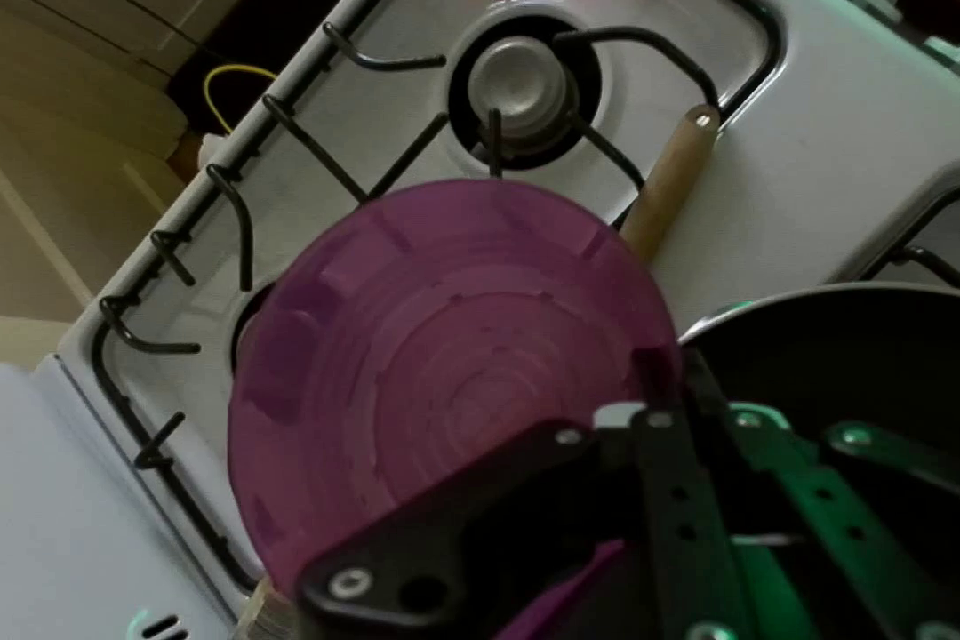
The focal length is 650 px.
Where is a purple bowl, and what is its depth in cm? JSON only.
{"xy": [468, 356], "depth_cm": 19.1}
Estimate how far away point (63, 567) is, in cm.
37.1
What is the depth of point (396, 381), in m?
0.189
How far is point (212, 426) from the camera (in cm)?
44.4
